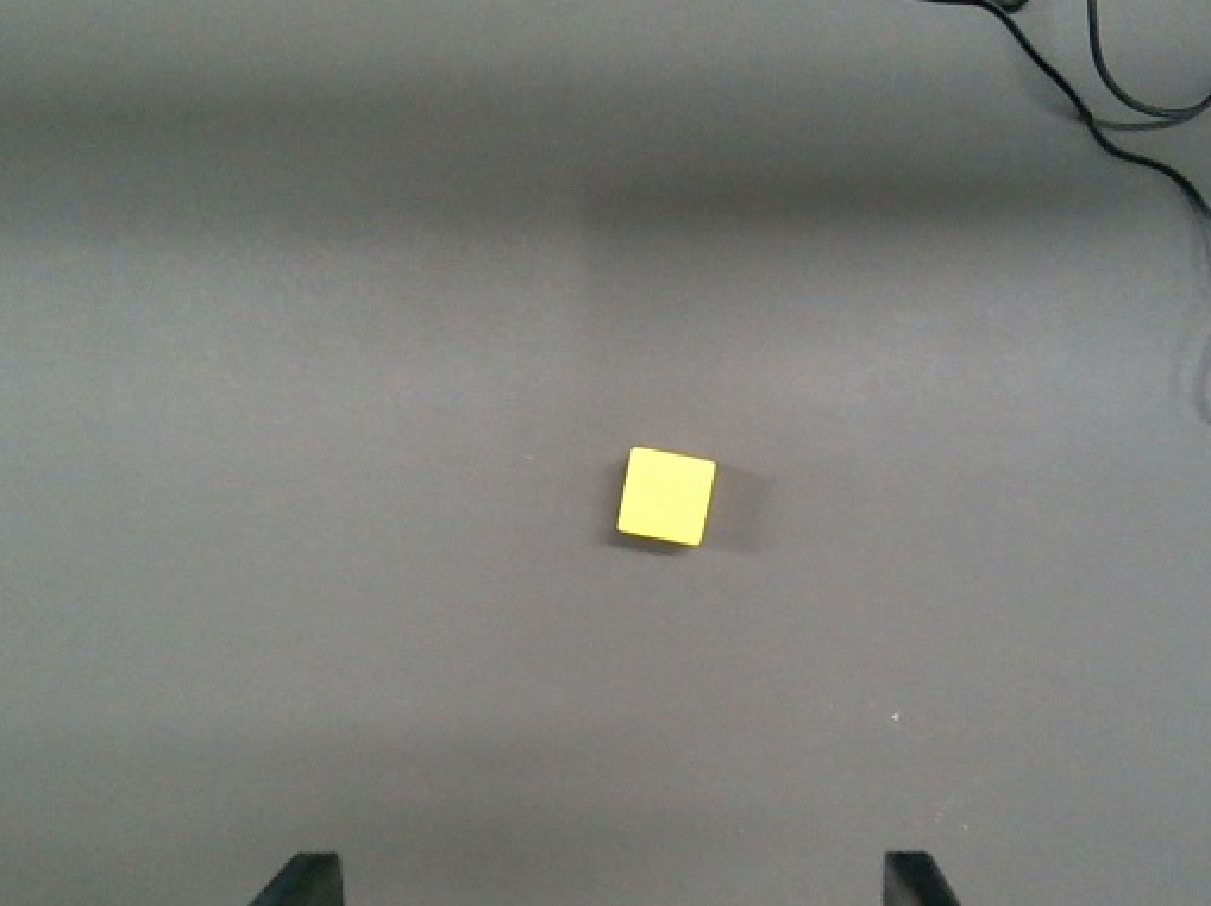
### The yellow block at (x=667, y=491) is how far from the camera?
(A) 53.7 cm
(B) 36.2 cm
A

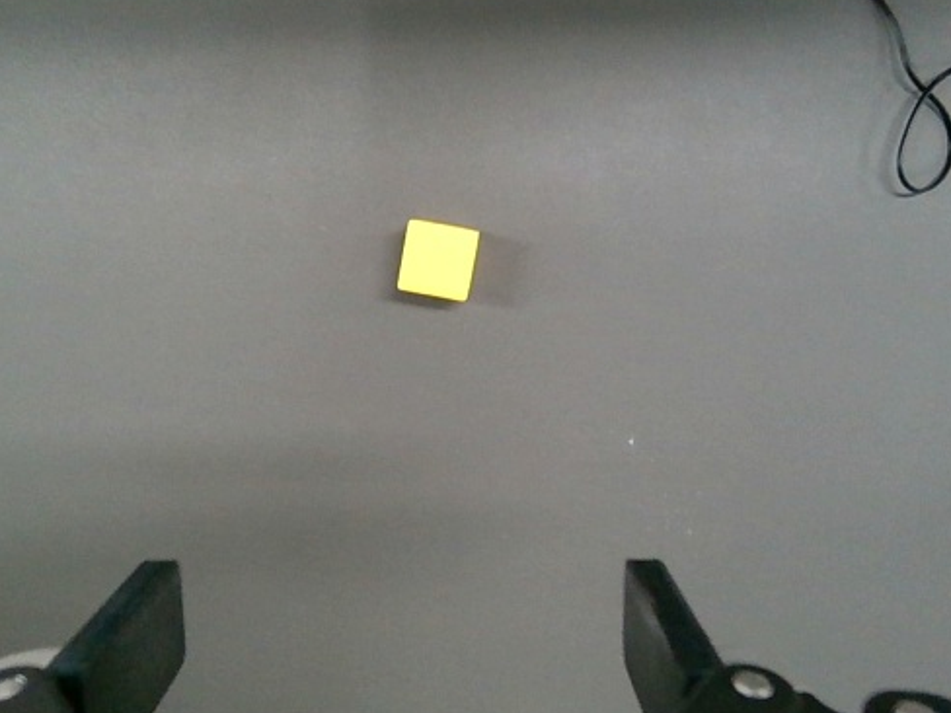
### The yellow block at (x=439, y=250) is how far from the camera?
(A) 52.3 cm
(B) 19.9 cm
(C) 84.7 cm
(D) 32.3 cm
A

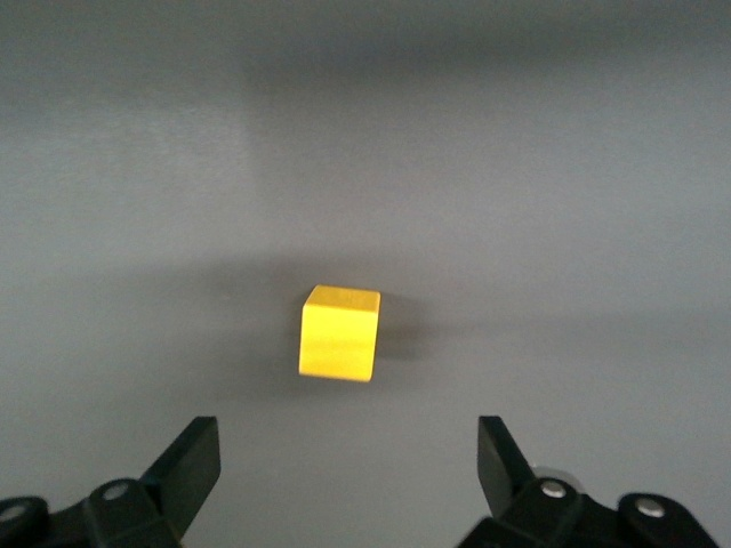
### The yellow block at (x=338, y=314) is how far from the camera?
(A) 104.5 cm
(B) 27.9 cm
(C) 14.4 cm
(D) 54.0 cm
B

